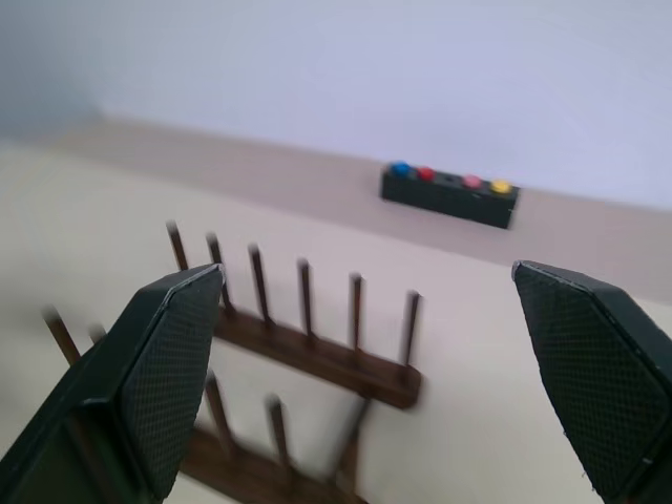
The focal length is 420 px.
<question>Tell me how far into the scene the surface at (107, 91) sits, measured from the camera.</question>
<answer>846 millimeters.</answer>
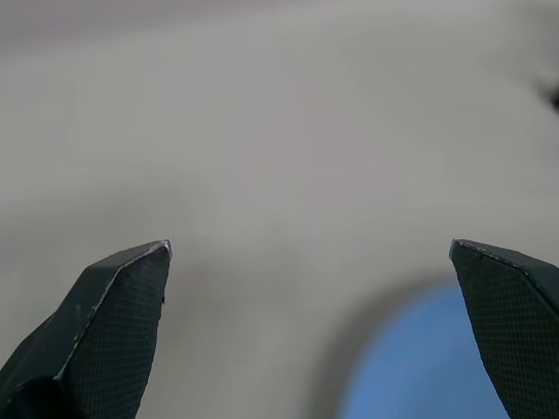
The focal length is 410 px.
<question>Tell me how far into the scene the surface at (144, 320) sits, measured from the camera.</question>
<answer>80 millimeters.</answer>
